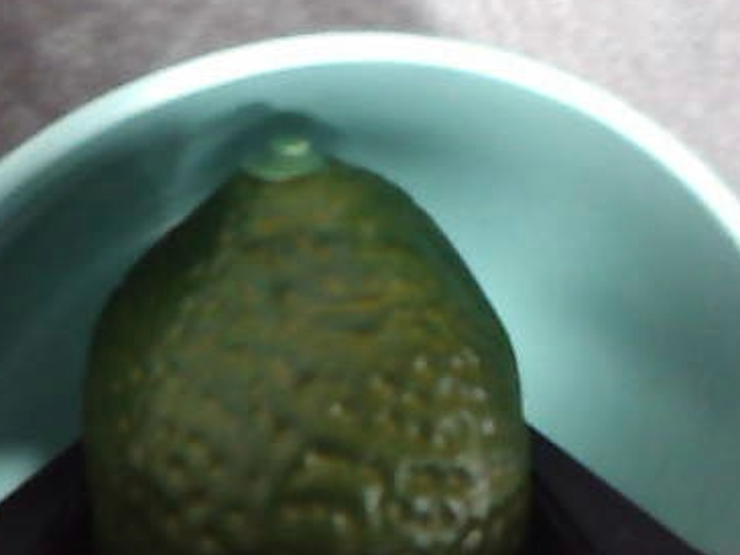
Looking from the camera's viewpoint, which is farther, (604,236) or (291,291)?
(604,236)

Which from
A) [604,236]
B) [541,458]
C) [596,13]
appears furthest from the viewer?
[596,13]

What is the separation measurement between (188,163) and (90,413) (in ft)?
0.108

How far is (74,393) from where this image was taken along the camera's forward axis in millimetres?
132

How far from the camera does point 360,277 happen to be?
88mm

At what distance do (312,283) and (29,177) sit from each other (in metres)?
0.029

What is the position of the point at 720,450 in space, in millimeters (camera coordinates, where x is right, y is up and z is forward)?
(46, -22, 127)

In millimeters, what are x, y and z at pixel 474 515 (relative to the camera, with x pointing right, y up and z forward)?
(9, -21, 85)

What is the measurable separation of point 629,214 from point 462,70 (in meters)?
0.034

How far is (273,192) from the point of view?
0.094m

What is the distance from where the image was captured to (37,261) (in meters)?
0.109

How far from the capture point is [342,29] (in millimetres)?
151

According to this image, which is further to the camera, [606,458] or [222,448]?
[606,458]

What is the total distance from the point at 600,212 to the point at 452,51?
0.117 ft

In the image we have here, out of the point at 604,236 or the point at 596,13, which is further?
the point at 596,13

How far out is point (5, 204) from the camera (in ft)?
0.284

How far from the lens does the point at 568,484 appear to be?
101 millimetres

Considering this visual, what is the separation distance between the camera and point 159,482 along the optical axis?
0.082 m

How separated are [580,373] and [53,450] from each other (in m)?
0.078

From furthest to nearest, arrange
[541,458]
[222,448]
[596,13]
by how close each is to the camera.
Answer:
[596,13]
[541,458]
[222,448]

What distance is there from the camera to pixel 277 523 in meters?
0.079

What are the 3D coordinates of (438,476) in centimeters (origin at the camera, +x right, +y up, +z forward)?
(0.6, -1.7, 8.3)

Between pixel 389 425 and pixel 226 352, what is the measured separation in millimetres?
16
